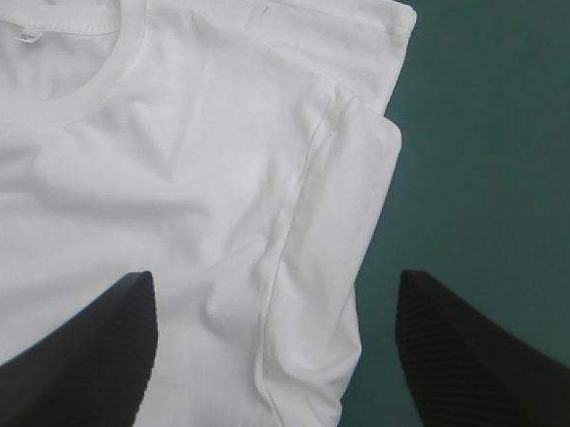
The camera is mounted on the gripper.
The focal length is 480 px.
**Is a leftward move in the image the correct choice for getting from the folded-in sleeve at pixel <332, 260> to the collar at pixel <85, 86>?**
yes

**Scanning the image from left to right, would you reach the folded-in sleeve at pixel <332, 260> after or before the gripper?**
after

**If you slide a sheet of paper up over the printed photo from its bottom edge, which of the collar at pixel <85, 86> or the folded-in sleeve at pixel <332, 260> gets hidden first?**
the folded-in sleeve

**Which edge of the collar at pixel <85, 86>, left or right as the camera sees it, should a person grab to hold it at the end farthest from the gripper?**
left

